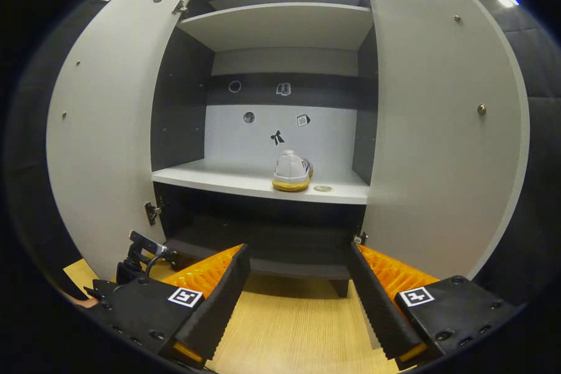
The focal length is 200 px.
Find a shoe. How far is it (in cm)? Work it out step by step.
Pixel: (294, 167)
Edges: (275, 166), (309, 178)
Size in the image = √((309 - 275)² + (178 - 166)²) = 36 px
True size ≈ 6.5 cm
Distance = focal length · true size / size in the image = 200 · 6.5 / 36 = 36.1 cm
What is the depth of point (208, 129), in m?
0.601
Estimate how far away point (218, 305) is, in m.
0.066
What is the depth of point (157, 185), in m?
0.374
